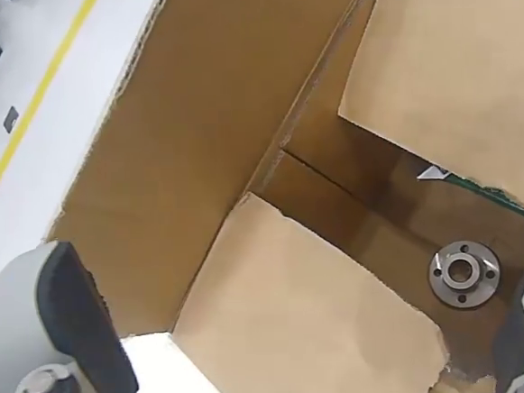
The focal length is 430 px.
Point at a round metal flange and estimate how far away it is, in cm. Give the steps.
Position in the image: (463, 269)
Opposite edges: (428, 275), (500, 275)
Apparent size = 500 − 428 = 72 px
Real size ≈ 5.7 cm
Distance from the camera = focal length × real size ÷ apparent size = 430 × 5.7 ÷ 72 = 34.0 cm
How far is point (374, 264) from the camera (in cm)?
40.4
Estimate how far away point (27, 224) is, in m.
1.904
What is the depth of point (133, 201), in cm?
22.4
